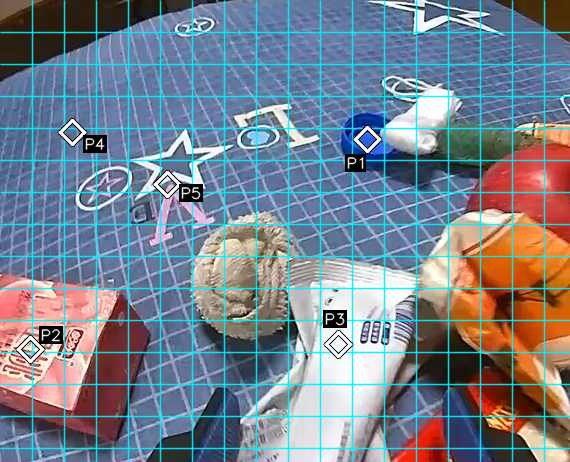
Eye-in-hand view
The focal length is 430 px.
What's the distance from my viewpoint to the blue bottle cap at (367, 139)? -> 25.5 cm
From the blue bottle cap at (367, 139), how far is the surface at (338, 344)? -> 16.4 cm
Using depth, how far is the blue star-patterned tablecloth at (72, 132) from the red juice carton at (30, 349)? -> 21.5 cm
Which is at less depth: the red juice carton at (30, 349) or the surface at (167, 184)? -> the red juice carton at (30, 349)
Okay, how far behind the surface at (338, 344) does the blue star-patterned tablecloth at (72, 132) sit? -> 18.6 cm
